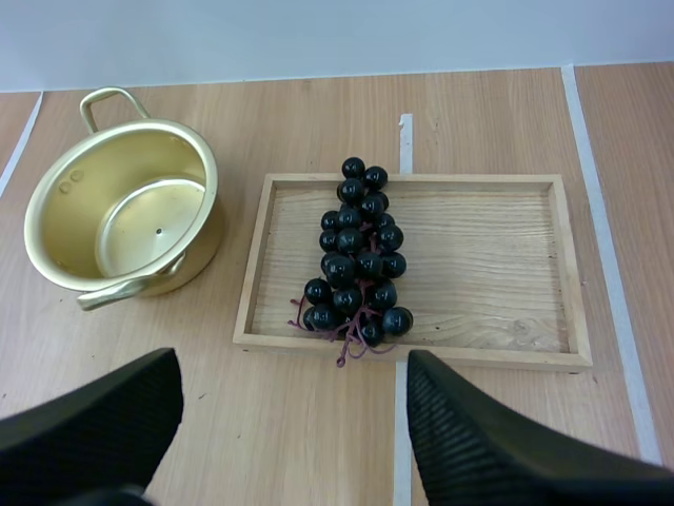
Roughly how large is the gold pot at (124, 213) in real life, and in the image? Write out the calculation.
Actual size ≈ 15.9 cm
Edge pixels: (49, 170), (211, 257)
Apparent size = √((211 − 49)² + (257 − 170)²) = 184 px
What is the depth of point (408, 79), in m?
0.440
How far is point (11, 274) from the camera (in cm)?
40.1
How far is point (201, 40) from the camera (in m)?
0.428
